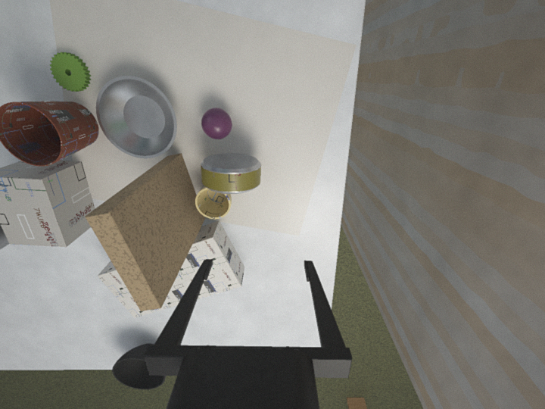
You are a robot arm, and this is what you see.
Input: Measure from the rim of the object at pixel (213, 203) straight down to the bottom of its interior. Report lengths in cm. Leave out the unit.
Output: 4
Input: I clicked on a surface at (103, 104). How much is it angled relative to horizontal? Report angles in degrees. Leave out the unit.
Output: 55
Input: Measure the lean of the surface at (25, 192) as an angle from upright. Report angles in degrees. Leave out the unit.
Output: 90
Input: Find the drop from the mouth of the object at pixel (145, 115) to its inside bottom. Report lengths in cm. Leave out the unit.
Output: 2
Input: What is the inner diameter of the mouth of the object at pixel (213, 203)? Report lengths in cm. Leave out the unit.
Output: 5
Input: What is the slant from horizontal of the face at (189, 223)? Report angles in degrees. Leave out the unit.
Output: 90
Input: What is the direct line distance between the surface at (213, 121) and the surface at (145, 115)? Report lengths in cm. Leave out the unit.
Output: 11
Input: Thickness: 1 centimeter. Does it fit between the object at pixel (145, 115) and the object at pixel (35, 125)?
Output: yep
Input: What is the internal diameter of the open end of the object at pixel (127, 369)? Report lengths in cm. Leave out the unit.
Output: 11
